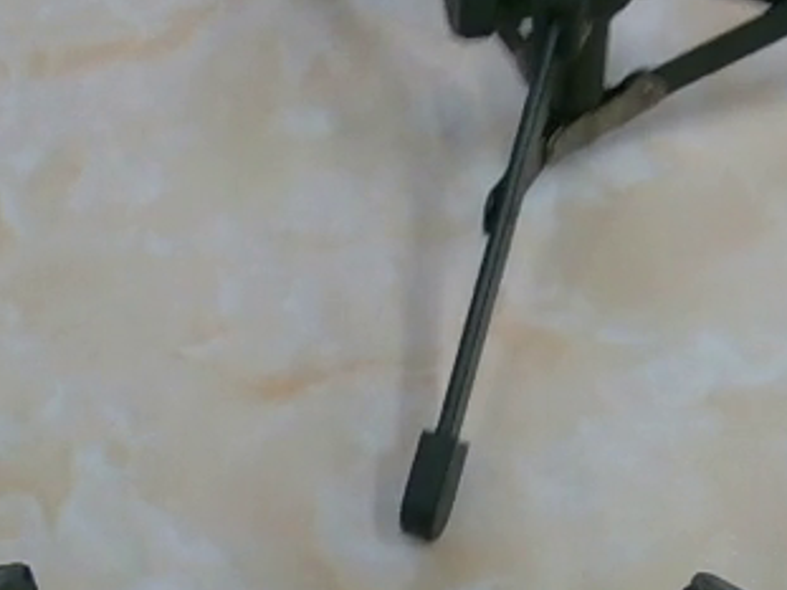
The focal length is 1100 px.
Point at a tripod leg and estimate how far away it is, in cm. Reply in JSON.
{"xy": [439, 454], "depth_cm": 22.0}
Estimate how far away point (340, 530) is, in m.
0.231
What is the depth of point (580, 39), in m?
0.221
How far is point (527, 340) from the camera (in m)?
0.249
